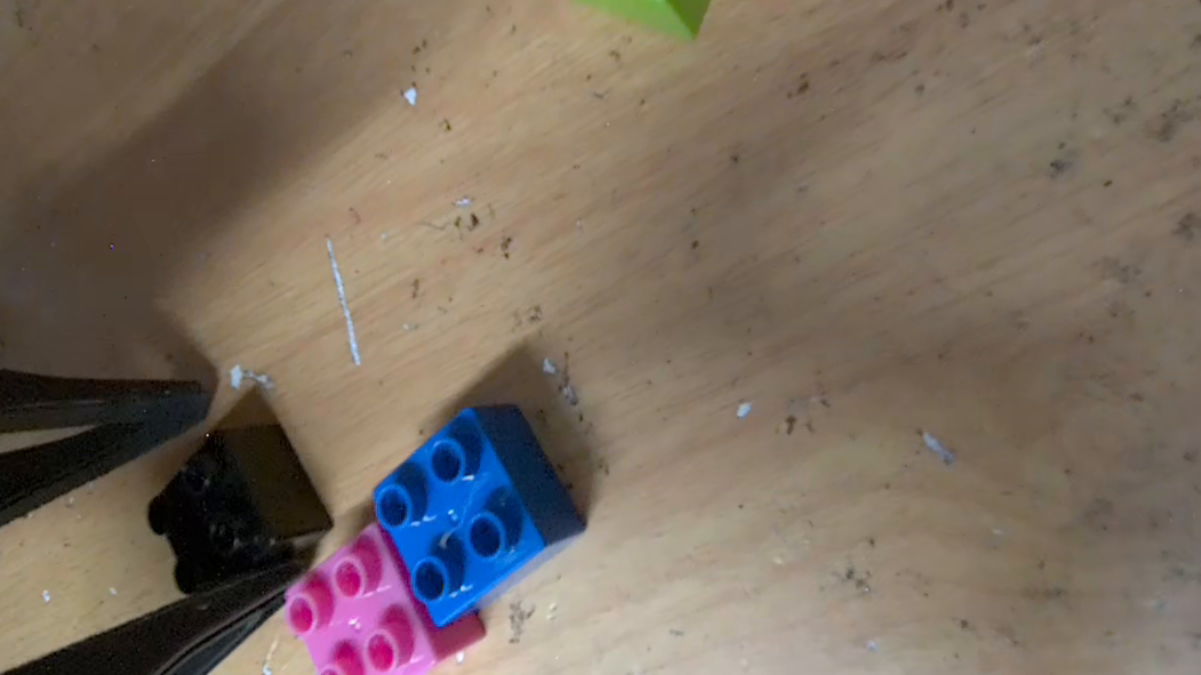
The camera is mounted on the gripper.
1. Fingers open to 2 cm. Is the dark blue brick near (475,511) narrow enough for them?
Nope.
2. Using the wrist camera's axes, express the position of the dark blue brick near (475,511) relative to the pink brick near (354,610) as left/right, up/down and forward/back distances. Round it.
Right: 3 cm, up: 2 cm and back: 1 cm.
